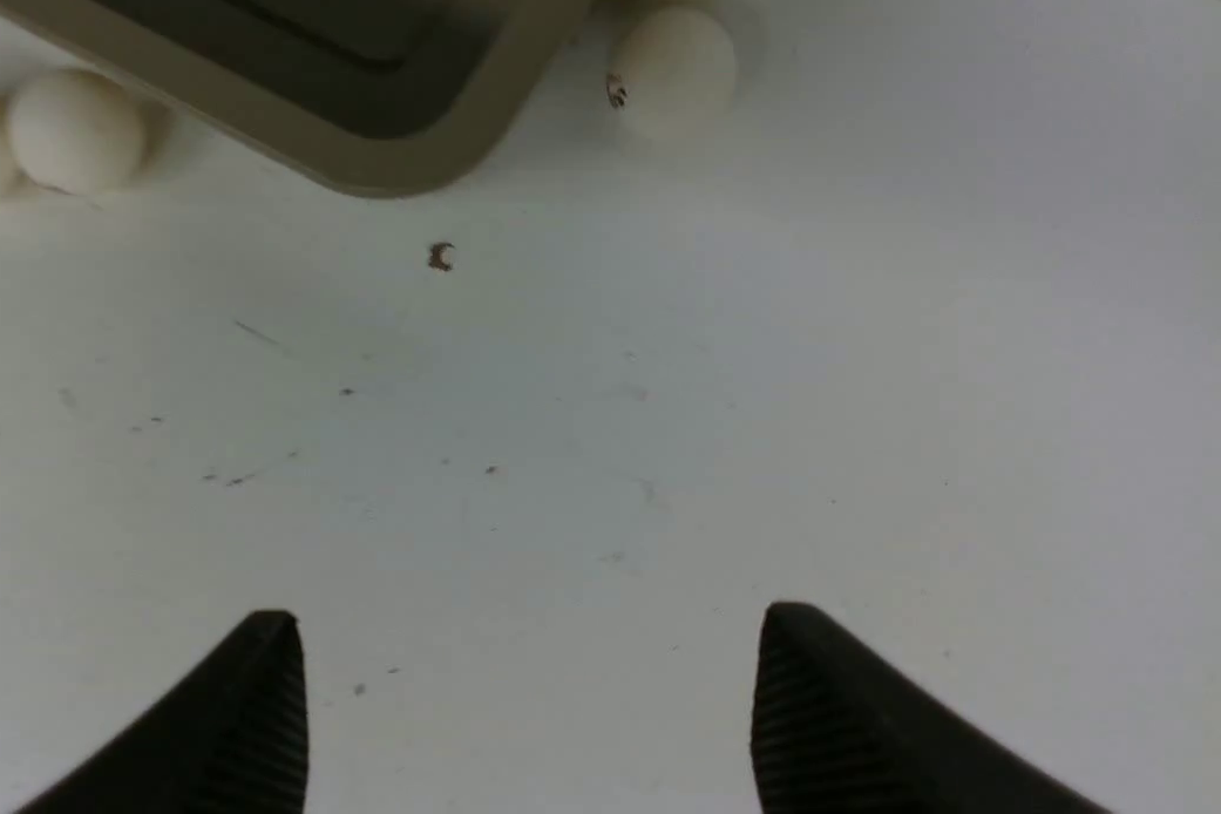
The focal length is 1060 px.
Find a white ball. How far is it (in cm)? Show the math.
Position in the image: (76, 131)
Endpoints: (12, 147), (140, 115)
Size in the image = √((140 − 12)² + (147 − 115)²) = 132 px
Real size ≈ 4.1 cm
Distance from the camera = focal length × real size / size in the image = 1060 × 4.1 / 132 = 32.9 cm
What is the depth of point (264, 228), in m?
0.36
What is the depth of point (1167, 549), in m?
0.32
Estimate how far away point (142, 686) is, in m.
0.33
